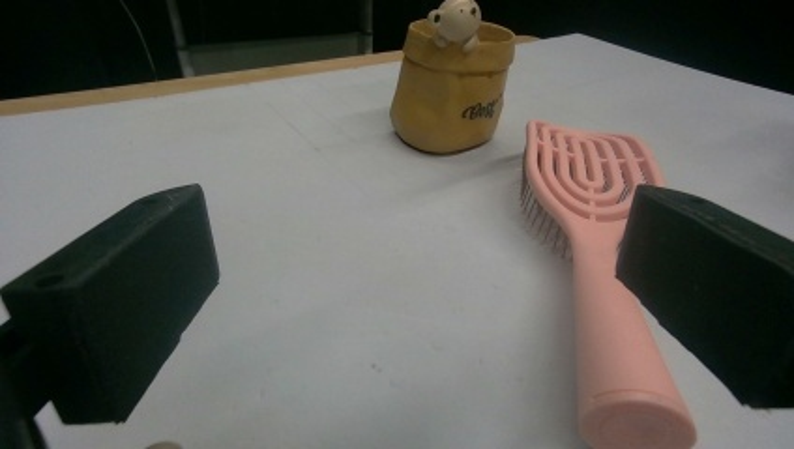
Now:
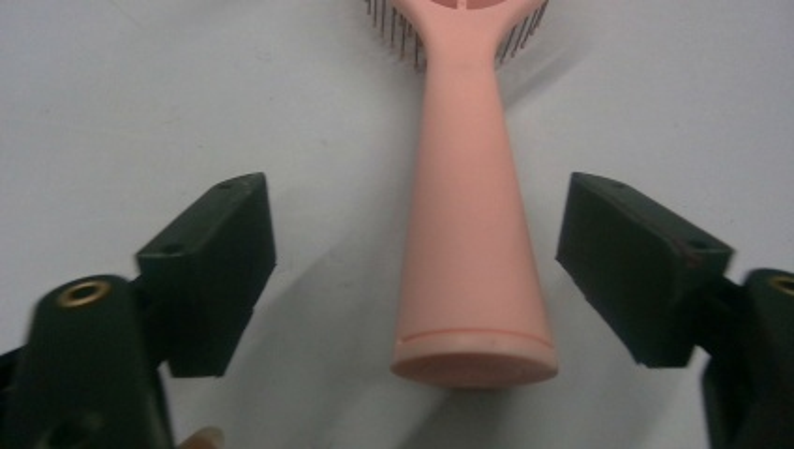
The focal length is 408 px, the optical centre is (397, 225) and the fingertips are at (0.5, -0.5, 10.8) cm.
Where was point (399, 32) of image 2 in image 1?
[542, 227]
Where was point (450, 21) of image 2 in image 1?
[586, 227]
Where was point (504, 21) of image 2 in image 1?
[621, 232]
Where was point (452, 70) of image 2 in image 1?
[592, 254]
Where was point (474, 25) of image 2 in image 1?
[602, 231]
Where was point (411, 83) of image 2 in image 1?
[549, 259]
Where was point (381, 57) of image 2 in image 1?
[527, 240]
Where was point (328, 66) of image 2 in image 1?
[493, 240]
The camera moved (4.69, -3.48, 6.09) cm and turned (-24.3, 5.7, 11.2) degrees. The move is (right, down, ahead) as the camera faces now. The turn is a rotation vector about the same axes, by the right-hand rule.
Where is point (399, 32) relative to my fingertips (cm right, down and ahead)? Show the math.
Match in image 1: (542, 227)
Lens distortion: small
With the camera's turn undone = (542, 227) rotated by (24.3, -5.7, -11.2) degrees = (490, 19)
Shift in x = 490 - 399 = 91 px
Pixels from centre = 490 - 397 = 93 px
Depth = (focal length · move right - pixels from centre · move ahead) / shift = (408 · 4.69 - 93 · 6.09) / 91 = (1913.52 - 566.37) / 91 = 1347.15 / 91 = 14.8 cm
Right of the camera = (x - centre x) · depth / focal length = (399 - 397) · 14.8 / 408 = 0.1 cm
Down from the camera = (y - centre y) · depth / focal length = (32 - 225) · 14.8 / 408 = -7.0 cm
From the fingertips = (right, down, depth) - fingertips = (0.1, -7.0, 14.8) - (0.5, -0.5, 10.8) = (-0.4, -6.5, 4.0) cm
Between the fingers? no
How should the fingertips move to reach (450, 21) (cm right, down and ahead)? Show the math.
Match in image 1: (586, 227)
Lens distortion: small
With the camera's turn undone = (586, 227) rotated by (24.3, -5.7, -11.2) degrees = (535, 11)
Shift in x = 535 - 450 = 85 px
Pixels from centre = 535 - 397 = 138 px
Depth = (focal length · move right - pixels from centre · move ahead) / shift = (408 · 4.69 - 138 · 6.09) / 85 = (1913.52 - 840.42) / 85 = 1073.1 / 85 = 12.6 cm
Right of the camera = (x - centre x) · depth / focal length = (450 - 397) · 12.6 / 408 = 1.6 cm
Down from the camera = (y - centre y) · depth / focal length = (21 - 225) · 12.6 / 408 = -6.3 cm
From the fingertips = (right, down, depth) - fingertips = (1.6, -6.3, 12.6) - (0.5, -0.5, 10.8) = (1.1, -5.8, 1.8) cm
Between the fingers? no
